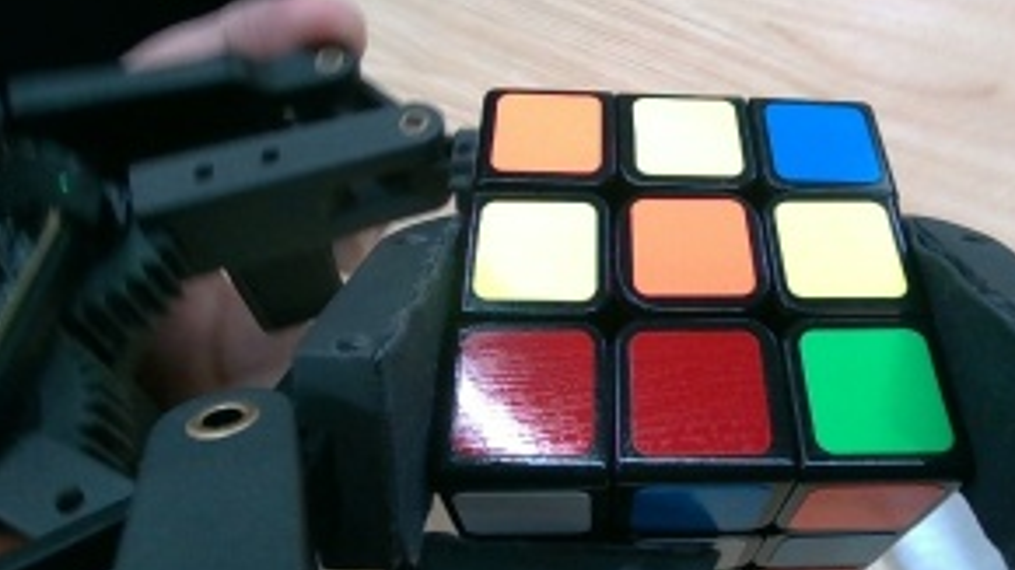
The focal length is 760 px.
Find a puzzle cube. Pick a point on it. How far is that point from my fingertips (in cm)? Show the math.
Where the fingertips would meet: pixel (677, 267), depth ≈ 11.2 cm
Puzzle cube: pixel (691, 278), depth ≈ 8.7 cm
Forward = object depth - fingertip depth = 8.7 - 11.2 = -2.5 cm
Right of the fingertips ≈ 0.0 cm
Down from the fingertips ≈ 0.0 cm
Total distance = sqrt(forward^2 + right^2 + down^2) = sqrt((-2.5)^2 + 0.0^2 + 0.0^2) = 2.5 cm
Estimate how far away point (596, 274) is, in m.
0.087
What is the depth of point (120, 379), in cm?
11.4
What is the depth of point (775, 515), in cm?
8.3
